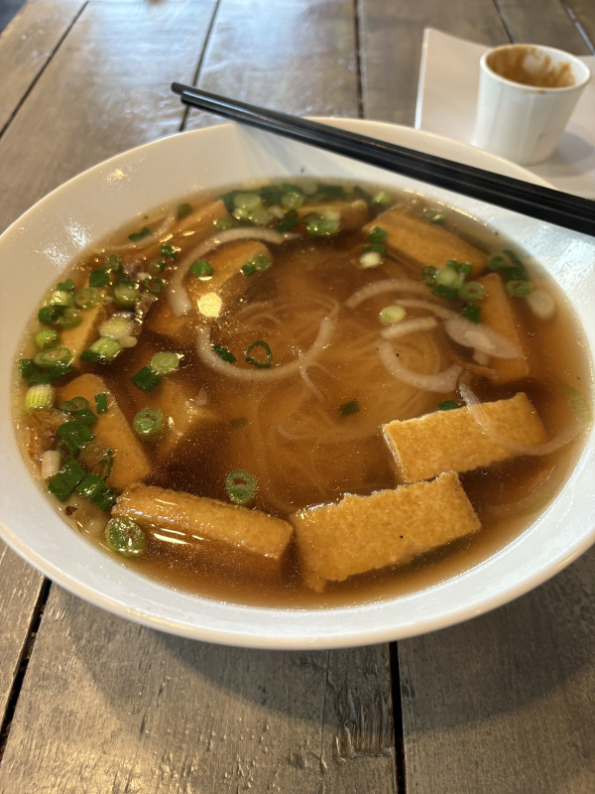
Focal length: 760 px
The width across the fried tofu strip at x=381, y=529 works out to 23 mm.
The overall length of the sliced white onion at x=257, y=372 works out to 48 mm.
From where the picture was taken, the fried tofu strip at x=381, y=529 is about 236 mm away.
